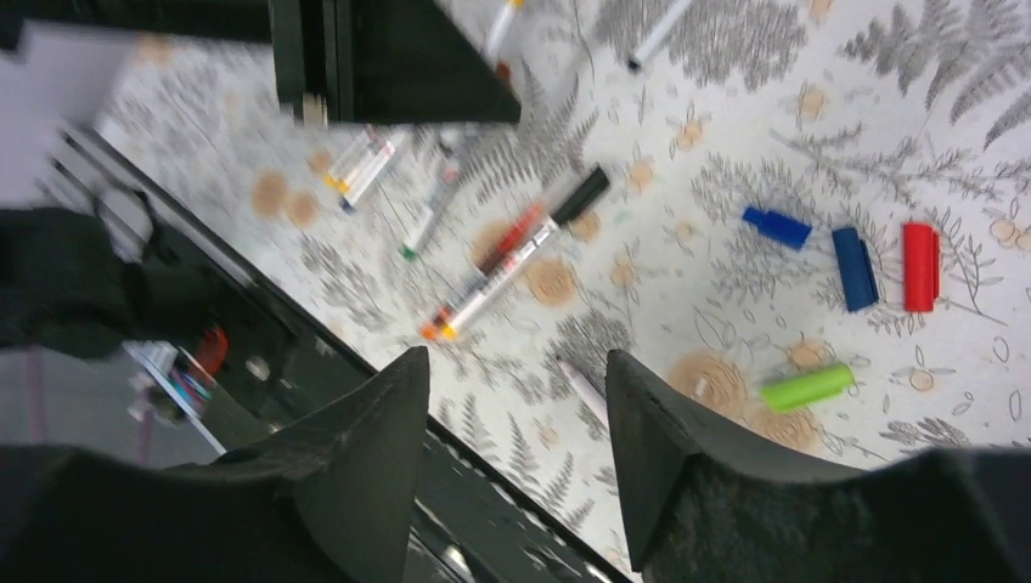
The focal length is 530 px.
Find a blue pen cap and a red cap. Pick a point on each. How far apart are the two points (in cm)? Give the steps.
Blue pen cap: pixel (850, 248), depth: about 25.3 cm
Red cap: pixel (922, 249), depth: about 24.1 cm
Offset in the image plane: about 2.6 cm
Depth offset = 25.3 - 24.1 = 1.2 cm
Distance = sqrt(offset in the image plane^2 + depth offset^2) = sqrt(2.6^2 + 1.2^2) = 2.9 cm
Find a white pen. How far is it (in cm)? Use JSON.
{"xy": [653, 41], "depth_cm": 30.4}
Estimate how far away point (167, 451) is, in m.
0.434
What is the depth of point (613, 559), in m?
0.289
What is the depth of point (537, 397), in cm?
31.6
